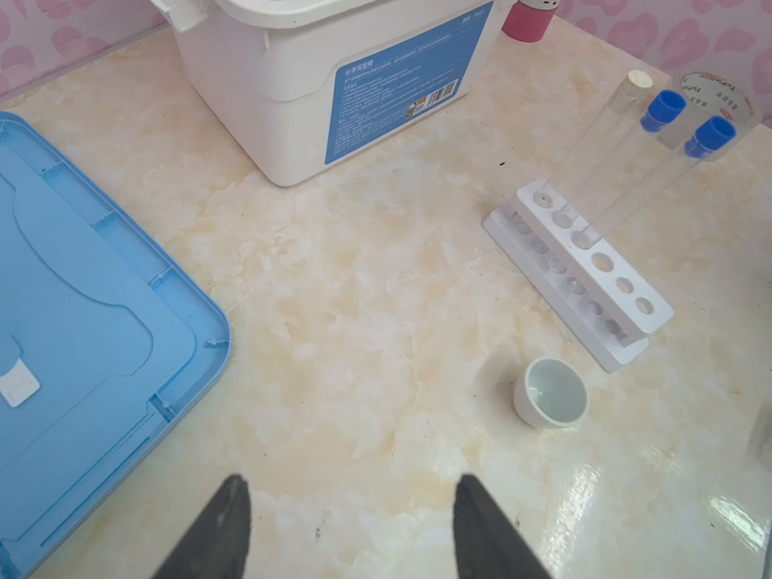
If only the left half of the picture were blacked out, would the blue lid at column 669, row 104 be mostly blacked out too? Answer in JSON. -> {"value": "no"}
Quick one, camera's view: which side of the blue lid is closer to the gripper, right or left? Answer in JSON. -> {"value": "left"}
